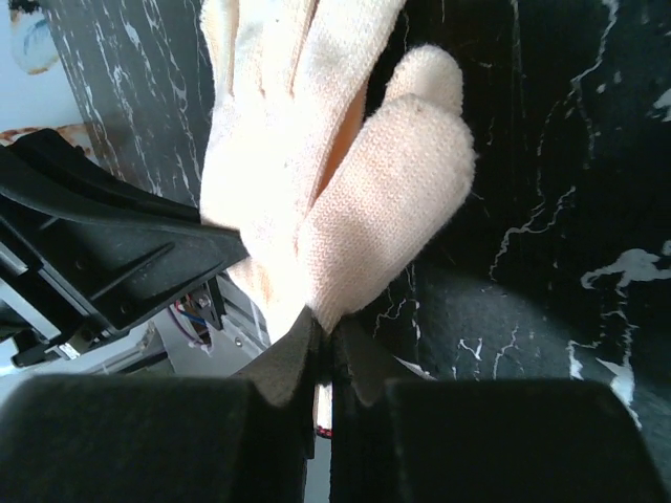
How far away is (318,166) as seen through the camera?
0.123 metres

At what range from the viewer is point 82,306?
0.644ft

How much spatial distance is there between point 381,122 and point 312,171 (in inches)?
1.16

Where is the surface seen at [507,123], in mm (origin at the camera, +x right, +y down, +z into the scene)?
(50, -39, 118)

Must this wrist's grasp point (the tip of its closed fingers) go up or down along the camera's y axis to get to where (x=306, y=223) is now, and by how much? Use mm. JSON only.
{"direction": "up", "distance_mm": 29}

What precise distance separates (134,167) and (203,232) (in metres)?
0.322

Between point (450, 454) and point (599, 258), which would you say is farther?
point (599, 258)

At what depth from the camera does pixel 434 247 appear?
15.9 centimetres

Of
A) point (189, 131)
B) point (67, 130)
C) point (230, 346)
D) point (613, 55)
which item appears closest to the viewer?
point (613, 55)

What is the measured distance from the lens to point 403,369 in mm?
85

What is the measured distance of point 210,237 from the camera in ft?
0.628

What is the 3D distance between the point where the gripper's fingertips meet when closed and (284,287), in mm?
20

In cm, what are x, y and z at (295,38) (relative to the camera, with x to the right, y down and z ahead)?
(-1.3, -6.6, 12.4)

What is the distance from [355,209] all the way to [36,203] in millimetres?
146

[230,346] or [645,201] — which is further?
[230,346]

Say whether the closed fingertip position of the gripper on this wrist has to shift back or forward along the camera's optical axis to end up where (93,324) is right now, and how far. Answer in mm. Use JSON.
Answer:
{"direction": "forward", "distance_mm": 53}

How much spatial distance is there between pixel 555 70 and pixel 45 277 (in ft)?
0.712

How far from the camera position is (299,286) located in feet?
0.434

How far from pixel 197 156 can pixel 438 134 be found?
0.247 metres

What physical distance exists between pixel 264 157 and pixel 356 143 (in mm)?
50

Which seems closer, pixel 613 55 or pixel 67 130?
pixel 613 55

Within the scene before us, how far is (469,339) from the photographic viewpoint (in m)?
0.163

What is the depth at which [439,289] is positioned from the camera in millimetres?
165

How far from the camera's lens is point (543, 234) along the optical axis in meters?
0.123

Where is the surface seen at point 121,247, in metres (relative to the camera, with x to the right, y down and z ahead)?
(-0.103, -0.004, 0.196)

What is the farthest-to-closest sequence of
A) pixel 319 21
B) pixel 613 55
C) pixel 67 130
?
1. pixel 67 130
2. pixel 319 21
3. pixel 613 55

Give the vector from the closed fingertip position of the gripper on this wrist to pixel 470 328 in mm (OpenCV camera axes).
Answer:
(55, 9, 11)
